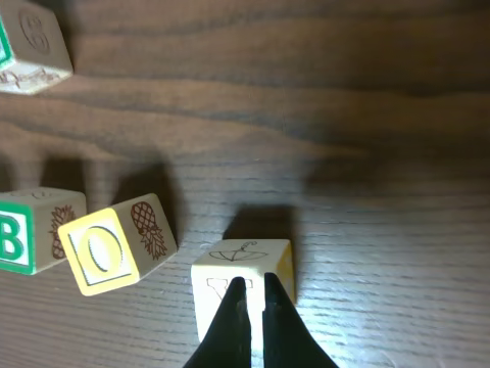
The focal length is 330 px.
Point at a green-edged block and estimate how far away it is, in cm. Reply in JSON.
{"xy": [5, 218], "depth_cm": 13.6}
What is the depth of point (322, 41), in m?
0.120
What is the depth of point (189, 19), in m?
0.133
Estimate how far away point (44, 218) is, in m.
0.138
